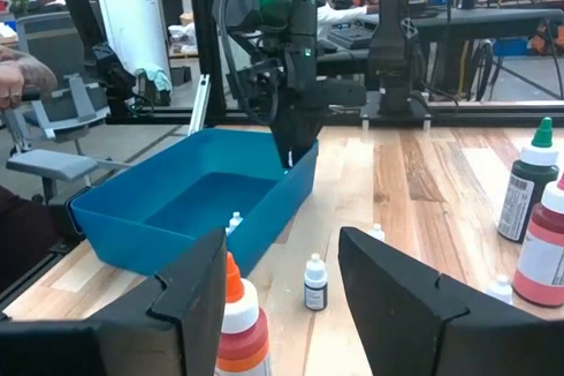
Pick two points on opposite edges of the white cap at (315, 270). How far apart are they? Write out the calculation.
Real size ≈ 2.6 cm
Opposite edges: (315, 254), (315, 287)
Apparent size = 287 - 254 = 33 px
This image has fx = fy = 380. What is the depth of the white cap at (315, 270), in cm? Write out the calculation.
Distance = focal length · real size / apparent size = 380 · 2.6 / 33 = 29.9 cm
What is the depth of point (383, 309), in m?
0.078
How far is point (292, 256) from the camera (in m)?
0.376
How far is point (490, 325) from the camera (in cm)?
5.1
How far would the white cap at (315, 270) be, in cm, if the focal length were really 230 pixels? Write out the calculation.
Distance = focal length · real size / apparent size = 230 · 2.6 / 33 = 18.1 cm
